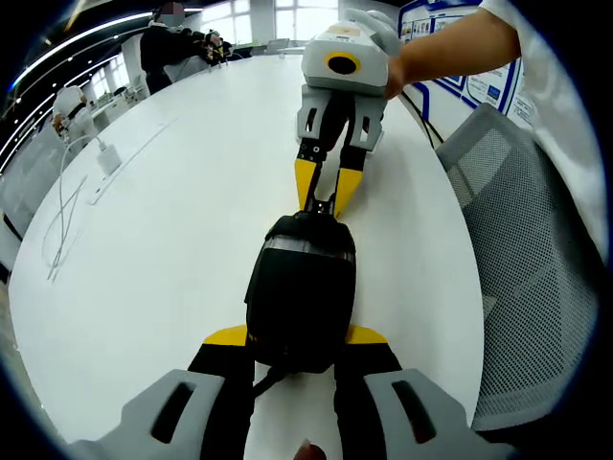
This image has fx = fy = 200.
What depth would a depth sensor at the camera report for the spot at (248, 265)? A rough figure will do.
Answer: Roughly 17cm
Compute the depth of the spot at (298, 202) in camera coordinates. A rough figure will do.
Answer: Roughly 21cm
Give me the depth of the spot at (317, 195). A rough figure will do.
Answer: Roughly 22cm
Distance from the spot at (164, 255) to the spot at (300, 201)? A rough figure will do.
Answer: Roughly 15cm
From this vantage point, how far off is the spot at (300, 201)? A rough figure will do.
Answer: Roughly 19cm
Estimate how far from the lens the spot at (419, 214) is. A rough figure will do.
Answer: Roughly 21cm
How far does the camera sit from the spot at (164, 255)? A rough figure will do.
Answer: Roughly 17cm
